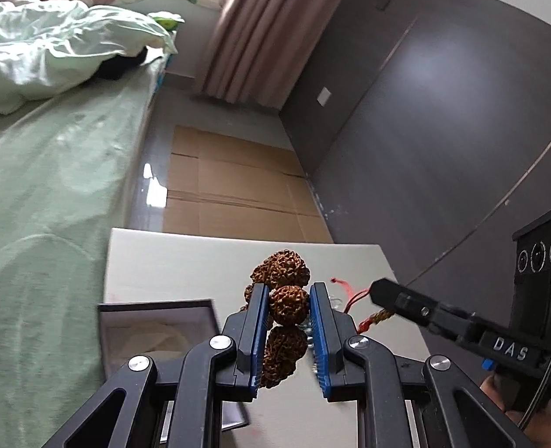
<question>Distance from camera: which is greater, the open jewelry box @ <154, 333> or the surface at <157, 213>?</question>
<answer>The surface at <157, 213>.</answer>
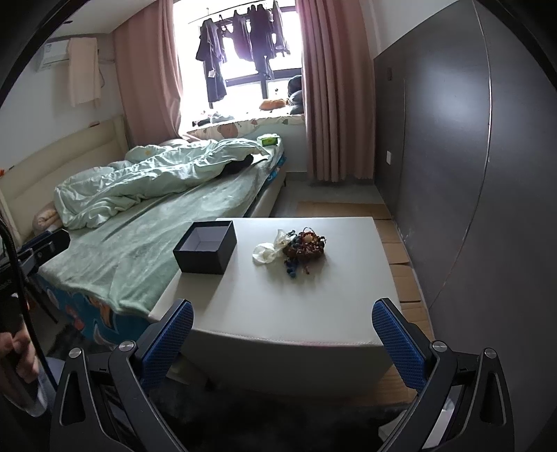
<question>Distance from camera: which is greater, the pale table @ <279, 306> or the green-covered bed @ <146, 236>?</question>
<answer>The green-covered bed.</answer>
